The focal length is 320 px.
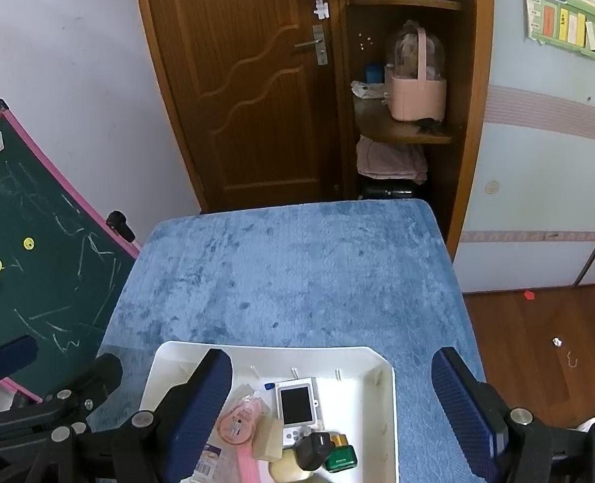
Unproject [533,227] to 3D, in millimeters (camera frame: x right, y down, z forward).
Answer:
(848, -72, 930)

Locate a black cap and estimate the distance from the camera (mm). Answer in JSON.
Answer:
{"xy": [312, 450], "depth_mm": 287}

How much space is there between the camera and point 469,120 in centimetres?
71.4

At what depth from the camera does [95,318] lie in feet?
2.162

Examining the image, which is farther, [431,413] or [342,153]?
[342,153]

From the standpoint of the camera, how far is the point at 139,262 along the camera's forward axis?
2.203 feet

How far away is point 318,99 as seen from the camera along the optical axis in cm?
135.0

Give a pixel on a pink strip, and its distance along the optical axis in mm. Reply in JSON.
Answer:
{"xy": [250, 476], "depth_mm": 308}

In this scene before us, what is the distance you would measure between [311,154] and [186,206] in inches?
28.37

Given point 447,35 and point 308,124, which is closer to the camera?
point 447,35

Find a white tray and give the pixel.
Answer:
[382,444]

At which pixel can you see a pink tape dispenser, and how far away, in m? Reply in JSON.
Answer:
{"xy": [238, 421], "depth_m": 0.332}

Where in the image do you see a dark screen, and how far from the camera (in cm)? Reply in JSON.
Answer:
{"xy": [296, 406], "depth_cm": 36.6}

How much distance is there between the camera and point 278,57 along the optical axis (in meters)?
1.235

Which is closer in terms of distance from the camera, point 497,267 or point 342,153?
point 497,267

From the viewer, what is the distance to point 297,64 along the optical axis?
1.247m

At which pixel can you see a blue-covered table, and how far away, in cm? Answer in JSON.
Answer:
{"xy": [286, 275], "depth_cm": 57.0}

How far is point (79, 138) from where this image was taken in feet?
2.882

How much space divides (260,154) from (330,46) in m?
0.646

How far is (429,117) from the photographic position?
88.7 centimetres

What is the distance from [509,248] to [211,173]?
1.489m

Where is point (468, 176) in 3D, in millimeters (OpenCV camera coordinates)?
(490, -201, 823)

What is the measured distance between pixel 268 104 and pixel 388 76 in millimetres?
643
